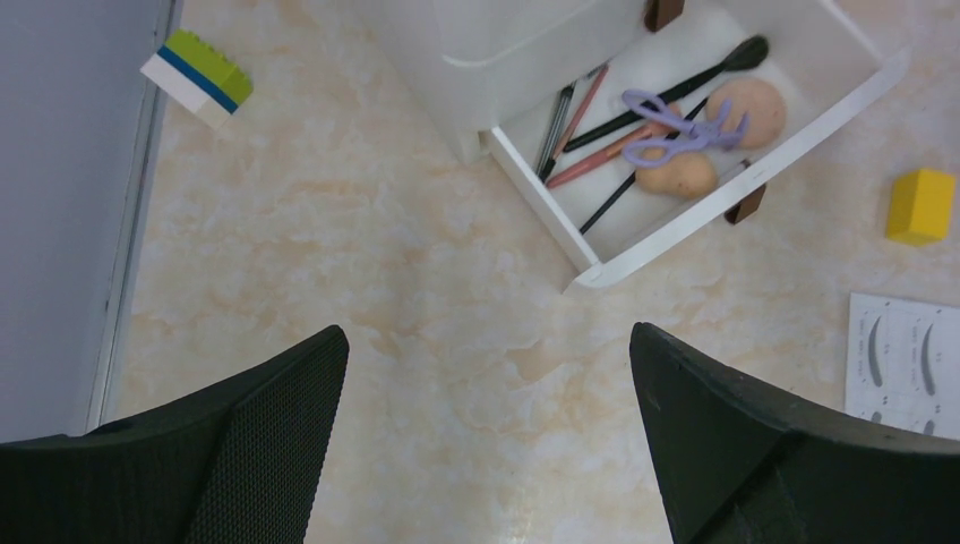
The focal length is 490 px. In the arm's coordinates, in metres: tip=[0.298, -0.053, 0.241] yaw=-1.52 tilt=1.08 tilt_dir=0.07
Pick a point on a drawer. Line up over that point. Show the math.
Drawer: at (824, 68)
Going straight down, the gripper lands at: (499, 361)
Error right in the picture ≈ 0.241 m
Error up in the picture ≈ 0.208 m
Picture right, in the arm's axes = (cos(yaw), sin(yaw)) = (cos(-1.52), sin(-1.52)) = (0.051, -0.999)
Picture up, in the arm's axes = (-sin(yaw), cos(yaw)) = (0.999, 0.051)
Move = error right · picture right + error up · picture up = 0.241 · (0.051, -0.999) + 0.208 · (0.999, 0.051) = (0.220, -0.230) m
Target = tip + move = (0.298, -0.053) + (0.220, -0.230) = (0.518, -0.283) m
Length of the move = √(0.220² + (-0.230)²) = 0.318 m
Lined up before the move (within 0.02 m)? 0.318 ≥ 0.02, so no
